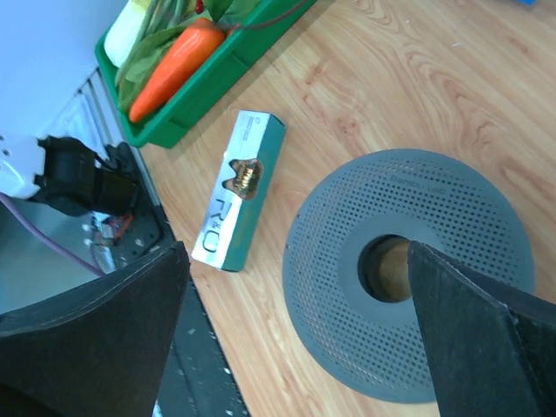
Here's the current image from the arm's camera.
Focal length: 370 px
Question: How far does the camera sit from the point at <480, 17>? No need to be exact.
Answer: 358 mm

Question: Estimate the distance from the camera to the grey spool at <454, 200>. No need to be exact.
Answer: 276 mm

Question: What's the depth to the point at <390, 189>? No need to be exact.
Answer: 305 mm

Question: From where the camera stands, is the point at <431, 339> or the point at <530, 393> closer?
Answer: the point at <530, 393>

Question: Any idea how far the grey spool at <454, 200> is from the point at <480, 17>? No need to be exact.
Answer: 213 mm

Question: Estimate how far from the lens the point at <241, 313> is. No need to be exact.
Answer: 440 mm

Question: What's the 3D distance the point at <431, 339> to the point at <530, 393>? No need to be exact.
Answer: 52 mm

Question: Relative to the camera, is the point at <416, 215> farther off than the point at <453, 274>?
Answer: yes

